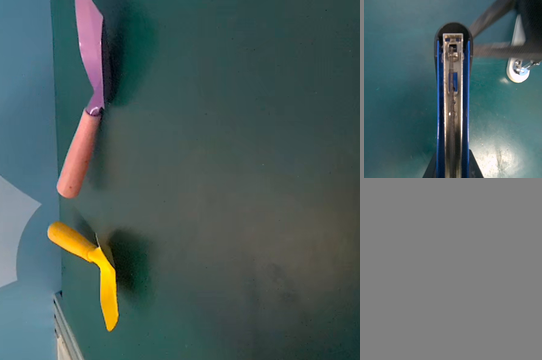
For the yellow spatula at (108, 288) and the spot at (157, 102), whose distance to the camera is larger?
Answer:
The yellow spatula at (108, 288) lies farther out.
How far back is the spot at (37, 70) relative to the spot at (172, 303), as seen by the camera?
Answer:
Something like 258 millimeters.
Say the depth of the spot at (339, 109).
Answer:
Roughly 161 millimeters.
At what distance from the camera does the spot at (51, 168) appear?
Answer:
Maybe 620 millimeters.
